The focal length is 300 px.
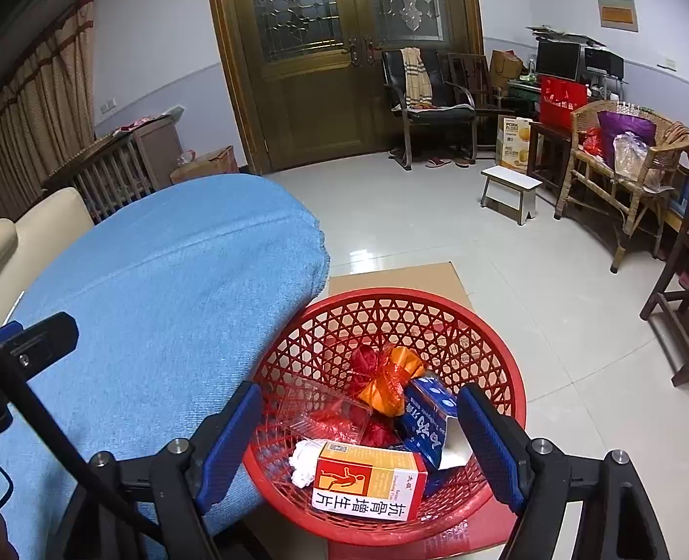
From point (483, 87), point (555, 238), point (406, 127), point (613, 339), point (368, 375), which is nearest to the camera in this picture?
point (368, 375)

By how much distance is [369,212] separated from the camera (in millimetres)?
1679

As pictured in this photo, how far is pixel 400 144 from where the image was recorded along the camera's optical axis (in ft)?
8.317

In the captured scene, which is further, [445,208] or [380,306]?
[445,208]

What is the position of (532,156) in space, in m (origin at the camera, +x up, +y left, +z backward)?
(0.806, -1.167, -1.518)

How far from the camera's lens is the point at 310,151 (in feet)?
8.242

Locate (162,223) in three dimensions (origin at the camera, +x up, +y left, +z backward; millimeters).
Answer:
(110, 338, -482)

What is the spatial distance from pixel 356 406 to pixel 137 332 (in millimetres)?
244

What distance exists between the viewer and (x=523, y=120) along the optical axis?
161.9cm

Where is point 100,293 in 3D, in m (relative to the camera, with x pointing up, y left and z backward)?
(-0.013, 0.369, -0.343)

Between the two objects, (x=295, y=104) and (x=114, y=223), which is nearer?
(x=114, y=223)

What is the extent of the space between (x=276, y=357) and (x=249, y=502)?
5.40 inches

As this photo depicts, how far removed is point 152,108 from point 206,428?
9.580 feet

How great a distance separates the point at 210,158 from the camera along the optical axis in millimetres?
2042

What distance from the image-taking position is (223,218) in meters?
0.423

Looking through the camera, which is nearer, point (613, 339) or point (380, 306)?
point (380, 306)

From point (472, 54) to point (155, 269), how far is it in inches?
114.63

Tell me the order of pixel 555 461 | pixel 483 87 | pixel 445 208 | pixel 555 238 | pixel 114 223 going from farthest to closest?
pixel 483 87 → pixel 445 208 → pixel 555 238 → pixel 114 223 → pixel 555 461

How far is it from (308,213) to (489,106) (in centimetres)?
246.1

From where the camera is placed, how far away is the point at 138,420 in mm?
178

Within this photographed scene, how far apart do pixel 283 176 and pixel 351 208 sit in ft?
3.300

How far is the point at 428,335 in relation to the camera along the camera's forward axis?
319mm

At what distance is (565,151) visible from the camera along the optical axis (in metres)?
1.210
